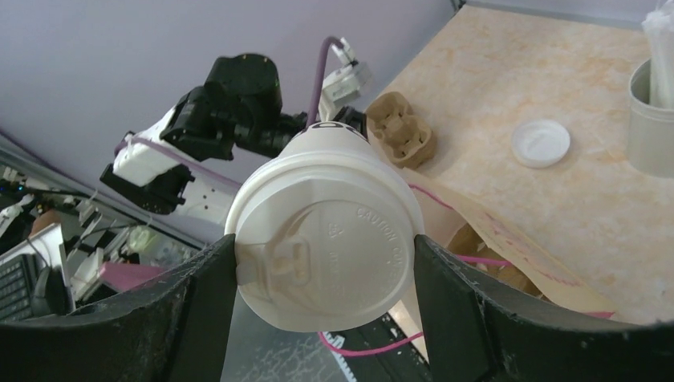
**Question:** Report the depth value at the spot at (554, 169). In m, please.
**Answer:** About 0.601 m.

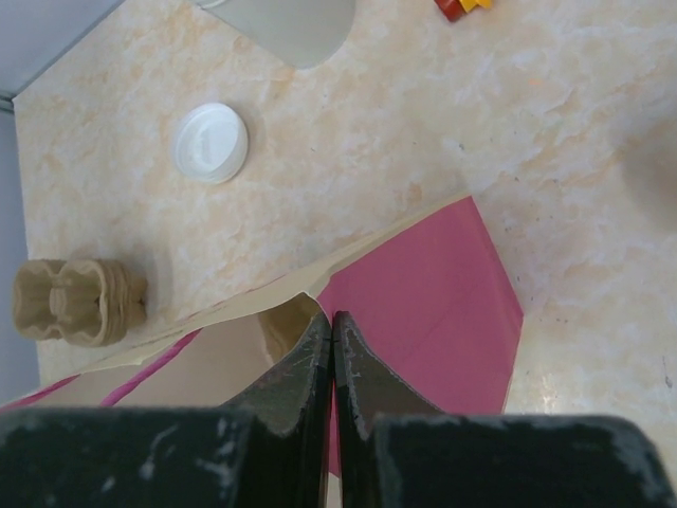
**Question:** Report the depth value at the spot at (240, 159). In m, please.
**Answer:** About 0.510 m.

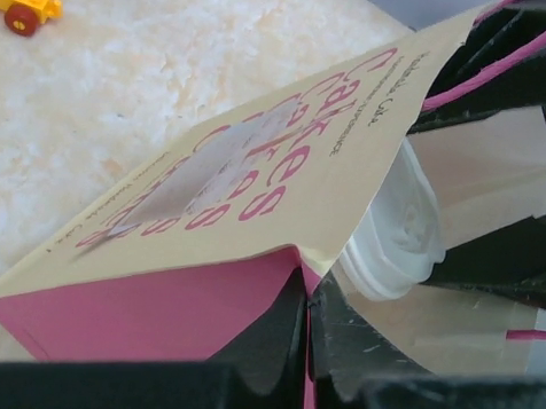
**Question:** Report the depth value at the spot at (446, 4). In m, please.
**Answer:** About 0.714 m.

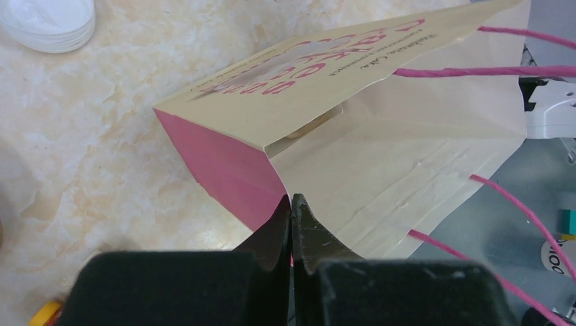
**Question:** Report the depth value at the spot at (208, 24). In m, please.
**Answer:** About 0.404 m.

